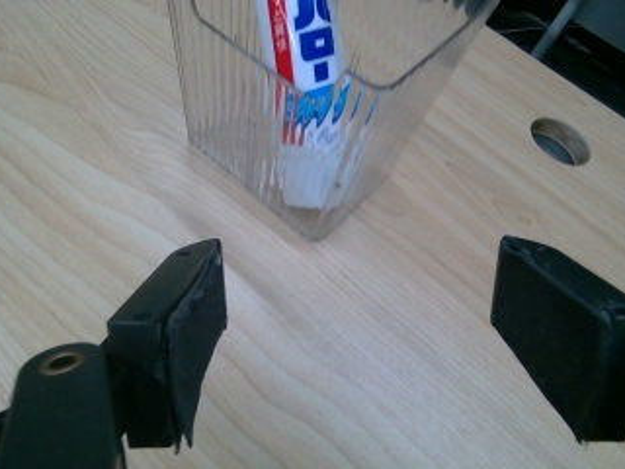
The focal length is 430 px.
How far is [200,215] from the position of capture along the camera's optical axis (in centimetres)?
22.1

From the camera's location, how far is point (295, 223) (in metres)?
0.224

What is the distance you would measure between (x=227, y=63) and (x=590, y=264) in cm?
24.2

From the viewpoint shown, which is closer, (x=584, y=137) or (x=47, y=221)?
(x=47, y=221)

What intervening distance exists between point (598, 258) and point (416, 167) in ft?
0.423

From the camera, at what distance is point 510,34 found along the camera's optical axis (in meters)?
1.682

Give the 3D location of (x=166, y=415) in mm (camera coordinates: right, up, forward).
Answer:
(-23, -29, 68)

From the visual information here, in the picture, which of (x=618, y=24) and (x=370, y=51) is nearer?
(x=370, y=51)

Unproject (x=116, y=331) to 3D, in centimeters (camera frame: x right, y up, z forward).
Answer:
(-3.0, -1.5, 6.5)

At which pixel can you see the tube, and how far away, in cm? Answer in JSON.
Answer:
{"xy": [303, 47], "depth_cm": 18.2}

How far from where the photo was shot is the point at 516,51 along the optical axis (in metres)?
0.376

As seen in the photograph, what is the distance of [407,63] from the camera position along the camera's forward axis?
0.231m

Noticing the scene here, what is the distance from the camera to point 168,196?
22.4 cm

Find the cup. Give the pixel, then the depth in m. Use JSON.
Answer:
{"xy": [342, 165], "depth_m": 0.173}

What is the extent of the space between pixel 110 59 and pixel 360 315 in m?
0.220

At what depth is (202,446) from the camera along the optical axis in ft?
0.547

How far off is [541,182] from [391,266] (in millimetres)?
142

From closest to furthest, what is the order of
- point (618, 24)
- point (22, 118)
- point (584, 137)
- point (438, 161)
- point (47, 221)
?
point (47, 221) → point (22, 118) → point (438, 161) → point (584, 137) → point (618, 24)

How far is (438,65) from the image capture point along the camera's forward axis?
0.177 m
